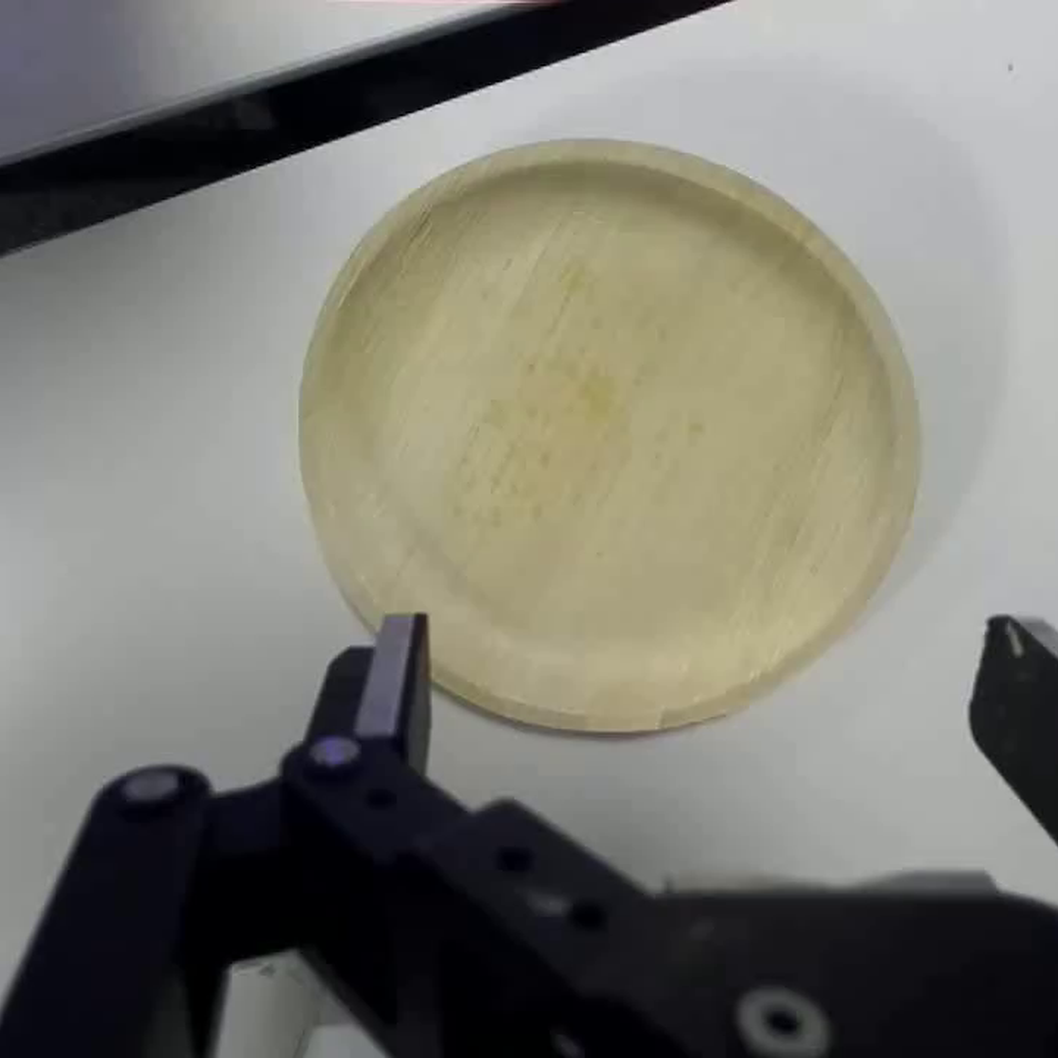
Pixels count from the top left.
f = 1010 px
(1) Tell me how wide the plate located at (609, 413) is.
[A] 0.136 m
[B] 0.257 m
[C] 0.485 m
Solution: [B]
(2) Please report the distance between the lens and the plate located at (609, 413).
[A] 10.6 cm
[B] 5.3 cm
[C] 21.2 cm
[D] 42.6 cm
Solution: [D]
